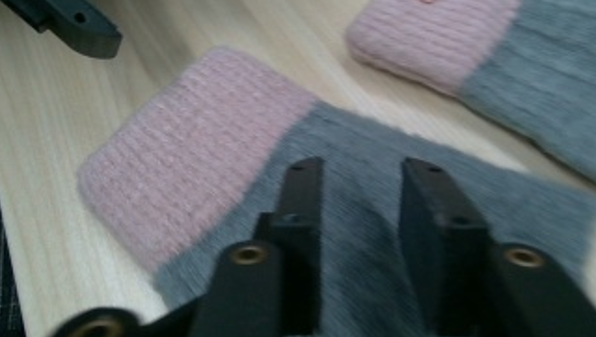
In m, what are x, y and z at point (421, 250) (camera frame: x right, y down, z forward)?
(0.025, 0.017, 0.081)

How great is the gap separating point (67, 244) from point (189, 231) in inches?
2.19

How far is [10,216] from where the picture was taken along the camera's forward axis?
16.6cm

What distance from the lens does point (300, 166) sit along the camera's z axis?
9.9cm

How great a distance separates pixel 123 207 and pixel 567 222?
0.14 meters

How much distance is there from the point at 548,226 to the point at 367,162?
0.06 meters

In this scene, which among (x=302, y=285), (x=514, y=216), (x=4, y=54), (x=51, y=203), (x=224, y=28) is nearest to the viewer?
(x=302, y=285)

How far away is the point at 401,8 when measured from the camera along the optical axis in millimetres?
153

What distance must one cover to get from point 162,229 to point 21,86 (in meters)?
0.12

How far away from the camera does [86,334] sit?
61 mm

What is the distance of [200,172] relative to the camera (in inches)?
5.38

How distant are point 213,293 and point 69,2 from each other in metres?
0.11

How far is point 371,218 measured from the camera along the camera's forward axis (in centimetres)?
11.9

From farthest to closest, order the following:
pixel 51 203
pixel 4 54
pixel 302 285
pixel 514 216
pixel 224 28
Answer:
pixel 4 54
pixel 224 28
pixel 51 203
pixel 514 216
pixel 302 285

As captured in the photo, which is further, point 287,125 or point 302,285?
point 287,125

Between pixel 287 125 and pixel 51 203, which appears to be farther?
pixel 51 203

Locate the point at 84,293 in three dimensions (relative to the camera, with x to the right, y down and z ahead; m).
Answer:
(-0.074, 0.043, 0.144)

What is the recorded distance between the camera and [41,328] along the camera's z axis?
14.2 cm

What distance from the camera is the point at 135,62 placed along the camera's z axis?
191 mm

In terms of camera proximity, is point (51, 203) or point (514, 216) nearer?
point (514, 216)

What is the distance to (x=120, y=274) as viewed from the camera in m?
0.14

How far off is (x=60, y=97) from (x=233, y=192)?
0.11 m

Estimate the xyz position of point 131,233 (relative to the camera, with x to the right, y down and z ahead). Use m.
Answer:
(-0.054, 0.021, 0.134)
